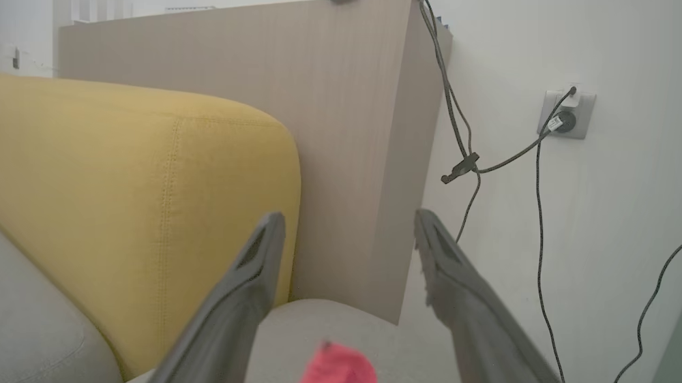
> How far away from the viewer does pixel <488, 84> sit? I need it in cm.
72 centimetres.
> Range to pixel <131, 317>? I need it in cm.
49 centimetres.
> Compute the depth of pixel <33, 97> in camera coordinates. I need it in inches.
28 inches.
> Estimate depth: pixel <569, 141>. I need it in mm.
650 millimetres.
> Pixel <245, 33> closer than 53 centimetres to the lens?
Nope.
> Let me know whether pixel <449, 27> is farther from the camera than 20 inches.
Yep.
